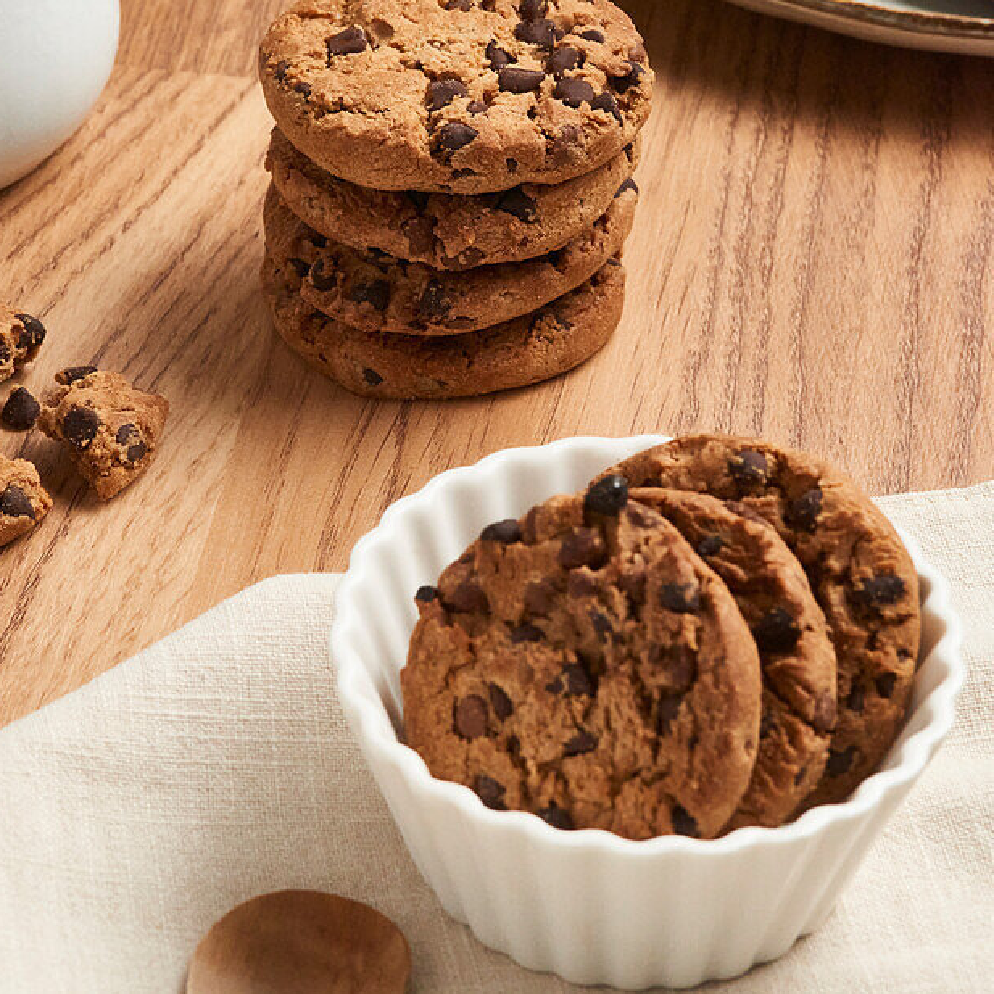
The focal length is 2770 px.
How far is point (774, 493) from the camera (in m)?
0.437
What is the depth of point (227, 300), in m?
0.579
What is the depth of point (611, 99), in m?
0.522
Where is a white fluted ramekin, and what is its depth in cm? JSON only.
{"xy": [592, 870], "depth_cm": 40.5}
